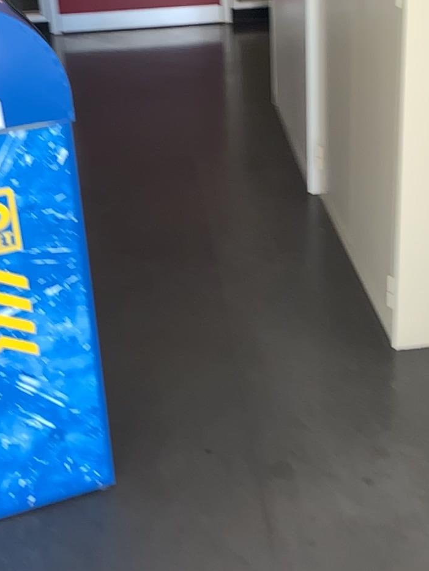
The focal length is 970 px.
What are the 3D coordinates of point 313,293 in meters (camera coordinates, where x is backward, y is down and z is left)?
(-2.87, 0.02, -0.29)

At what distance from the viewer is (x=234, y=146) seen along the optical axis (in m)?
3.89

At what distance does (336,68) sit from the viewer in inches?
116

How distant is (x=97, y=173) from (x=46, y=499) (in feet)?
5.92

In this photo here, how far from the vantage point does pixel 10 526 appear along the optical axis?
2.11m

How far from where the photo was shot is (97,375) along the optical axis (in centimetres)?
233

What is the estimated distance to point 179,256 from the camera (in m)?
3.09

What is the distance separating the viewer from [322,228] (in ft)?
10.6

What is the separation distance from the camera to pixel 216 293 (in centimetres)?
289

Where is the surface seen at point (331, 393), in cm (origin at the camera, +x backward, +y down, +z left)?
(-245, 27, -29)

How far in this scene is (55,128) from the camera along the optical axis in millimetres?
1772

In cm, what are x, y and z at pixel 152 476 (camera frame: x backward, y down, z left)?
(-223, 43, 14)

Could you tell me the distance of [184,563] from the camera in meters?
1.99
